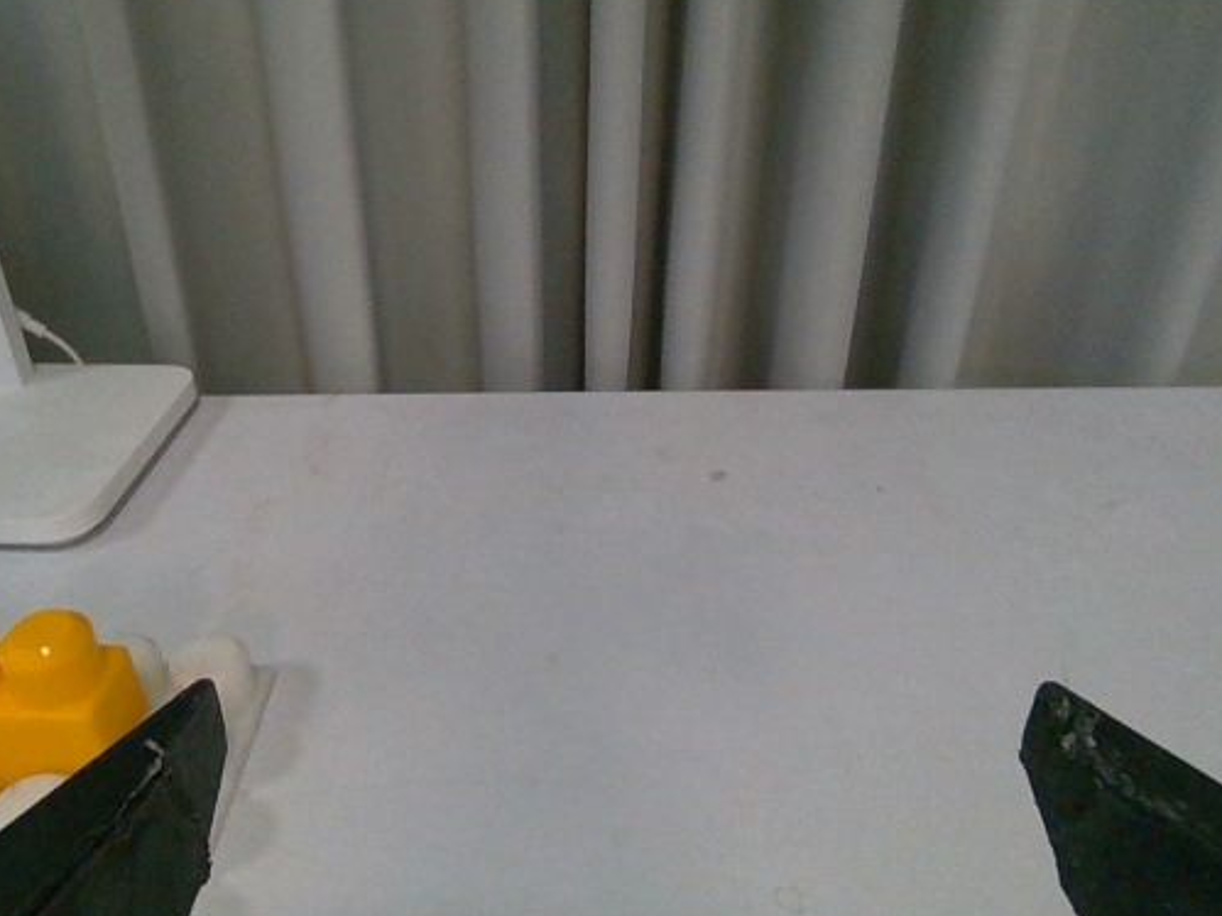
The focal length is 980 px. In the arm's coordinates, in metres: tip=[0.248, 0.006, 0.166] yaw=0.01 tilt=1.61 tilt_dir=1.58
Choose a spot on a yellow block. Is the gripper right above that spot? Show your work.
Yellow block: at (37, 701)
Where the gripper would land: below the image
Error right in the image: about -0.142 m
Error up in the image: about 0.123 m
Image right, in the arm's axes = (cos(yaw), sin(yaw)) = (cos(0.01), sin(0.01)) = (1.000, 0.010)
Image up, in the arm's axes = (-sin(yaw), cos(yaw)) = (-0.010, 1.000)
Move = error right * image right + error up * image up = -0.142 * (1.000, 0.010) + 0.123 * (-0.010, 1.000) = (-0.143, 0.122) m
Target = tip + move = (0.248, 0.006) + (-0.143, 0.122) = (0.105, 0.128) m
Distance to move = sqrt((-0.143)^2 + 0.122^2) = 0.188 m
Lined up (within 0.02 m)? 0.188 >= 0.02, so no
